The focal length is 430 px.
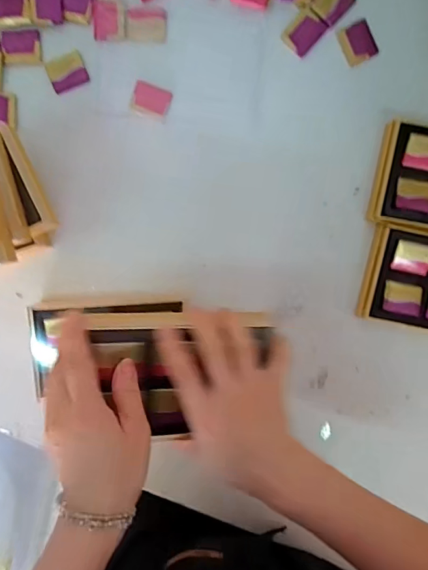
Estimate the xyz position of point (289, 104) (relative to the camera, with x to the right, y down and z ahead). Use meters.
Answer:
(0.081, -0.194, 0.464)

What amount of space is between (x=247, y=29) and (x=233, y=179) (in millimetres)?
154

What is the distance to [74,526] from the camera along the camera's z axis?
0.296m

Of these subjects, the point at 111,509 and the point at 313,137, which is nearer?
the point at 111,509

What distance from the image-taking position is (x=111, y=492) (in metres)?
0.299

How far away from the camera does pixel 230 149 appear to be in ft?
1.551

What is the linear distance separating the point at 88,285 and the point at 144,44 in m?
0.267

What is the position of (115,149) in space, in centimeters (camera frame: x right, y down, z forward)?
(-10.8, -14.8, 47.5)

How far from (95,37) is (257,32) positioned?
0.171 m

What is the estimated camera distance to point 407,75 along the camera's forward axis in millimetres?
448

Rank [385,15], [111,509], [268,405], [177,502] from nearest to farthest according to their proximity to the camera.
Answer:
1. [111,509]
2. [268,405]
3. [385,15]
4. [177,502]

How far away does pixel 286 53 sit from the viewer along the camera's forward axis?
459 millimetres

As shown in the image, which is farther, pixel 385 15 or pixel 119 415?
pixel 385 15

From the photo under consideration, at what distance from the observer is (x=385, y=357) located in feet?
1.620

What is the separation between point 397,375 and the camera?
0.498 m

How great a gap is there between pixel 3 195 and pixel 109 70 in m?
0.189

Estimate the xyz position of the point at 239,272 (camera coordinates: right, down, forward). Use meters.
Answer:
(0.028, -0.014, 0.489)

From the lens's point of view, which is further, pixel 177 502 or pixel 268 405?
pixel 177 502

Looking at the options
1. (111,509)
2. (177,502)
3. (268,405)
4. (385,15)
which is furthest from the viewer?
(177,502)

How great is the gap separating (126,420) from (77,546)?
0.279 feet

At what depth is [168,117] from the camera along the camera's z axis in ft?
1.538

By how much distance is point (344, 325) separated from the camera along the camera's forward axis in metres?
0.489

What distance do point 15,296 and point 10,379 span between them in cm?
10.0
